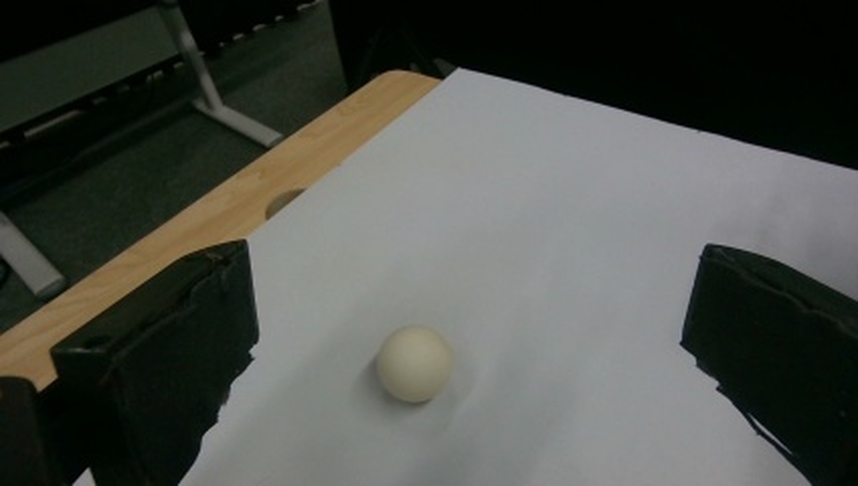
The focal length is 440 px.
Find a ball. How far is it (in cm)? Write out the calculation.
Location: (415, 363)
Endpoints: (385, 393), (442, 336)
Apparent size = √((442 - 385)² + (393 - 336)²) = 81 px
True size ≈ 4.1 cm
Depth = focal length × true size / apparent size = 440 × 4.1 / 81 = 22.3 cm
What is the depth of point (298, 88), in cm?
178.1
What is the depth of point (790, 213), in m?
0.317
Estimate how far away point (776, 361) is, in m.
0.064
